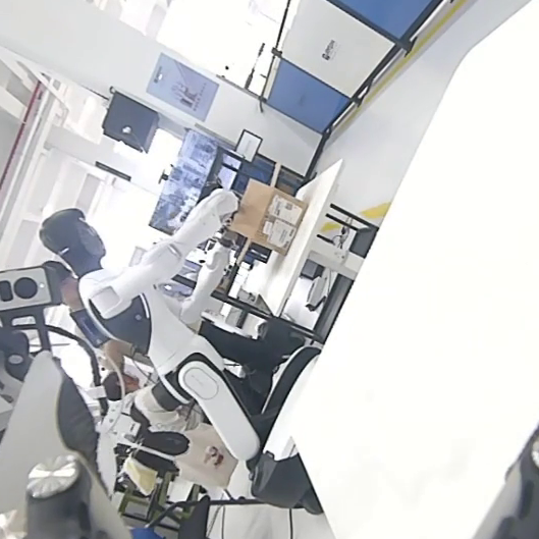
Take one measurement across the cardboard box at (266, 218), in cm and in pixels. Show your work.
Actual size ≈ 23.4 cm
Edges: (256, 244), (279, 189)
Apparent size = √((279 - 256)² + (244 - 189)²) = 60 px
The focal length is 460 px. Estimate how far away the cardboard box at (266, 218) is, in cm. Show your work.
Depth = focal length × actual size / apparent size = 460 × 23.4 / 60 = 179.4 cm
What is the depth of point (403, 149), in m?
2.834
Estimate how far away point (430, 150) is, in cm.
60.3
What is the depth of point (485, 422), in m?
0.303
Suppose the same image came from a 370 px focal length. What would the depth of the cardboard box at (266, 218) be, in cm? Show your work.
Depth = focal length × actual size / apparent size = 370 × 23.4 / 60 = 144.3 cm
